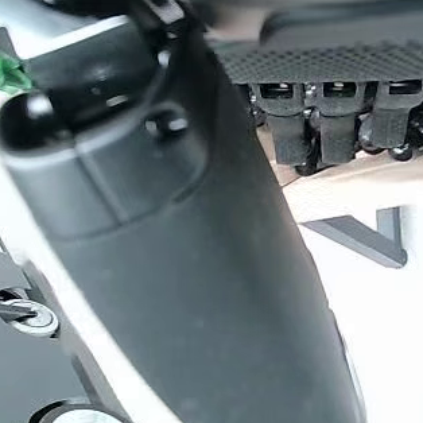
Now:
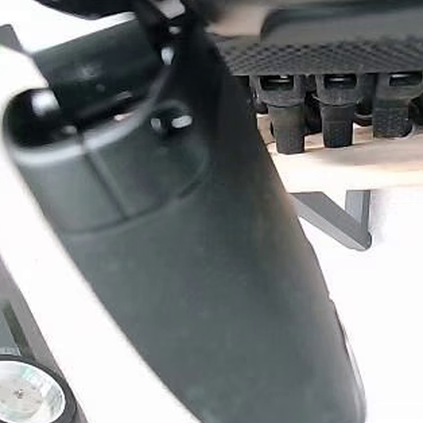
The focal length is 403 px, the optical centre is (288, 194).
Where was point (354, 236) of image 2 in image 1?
[390, 254]
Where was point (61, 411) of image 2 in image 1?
out of view
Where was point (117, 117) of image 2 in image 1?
moved
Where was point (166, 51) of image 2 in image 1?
on the gripper
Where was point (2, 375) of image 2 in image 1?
out of view
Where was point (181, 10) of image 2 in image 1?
on the gripper
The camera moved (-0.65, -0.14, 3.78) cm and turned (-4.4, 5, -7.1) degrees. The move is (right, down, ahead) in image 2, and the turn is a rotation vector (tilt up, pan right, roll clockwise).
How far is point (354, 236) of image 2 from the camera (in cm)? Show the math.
Match in image 1: (390, 254)
Lens distortion: small
Without the rotation = (390, 254) rotated by (4.4, -5, 7.1) degrees = (347, 232)
Disparity in x = 347 - 354 = -7 px, too small to triangulate
Depth by eye ≈ 53.6 cm
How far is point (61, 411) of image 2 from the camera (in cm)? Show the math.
Match in image 1: out of view, so can't triangulate
Depth by eye ≈ 67.6 cm
